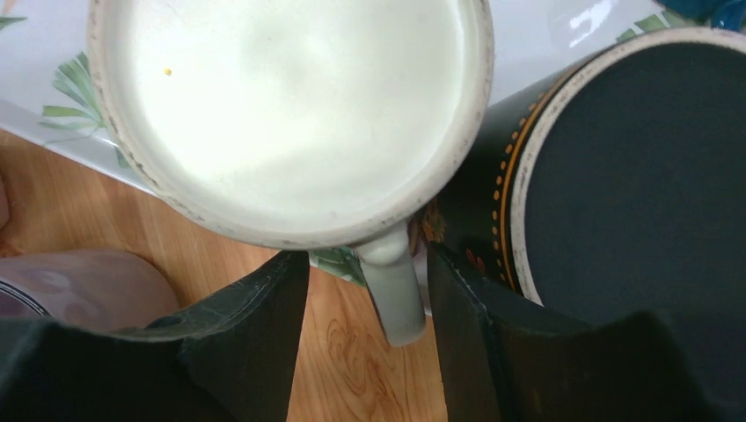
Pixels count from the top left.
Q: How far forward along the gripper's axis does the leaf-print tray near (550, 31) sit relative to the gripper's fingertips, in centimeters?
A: About 13.0 cm.
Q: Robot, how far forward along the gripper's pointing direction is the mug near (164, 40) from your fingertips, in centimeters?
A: Estimated 0.9 cm.
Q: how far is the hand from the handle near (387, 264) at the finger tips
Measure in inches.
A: 1.7 in from the fingertips.
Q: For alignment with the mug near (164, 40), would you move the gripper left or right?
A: That's left.
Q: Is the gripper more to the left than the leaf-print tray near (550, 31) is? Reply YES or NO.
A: YES
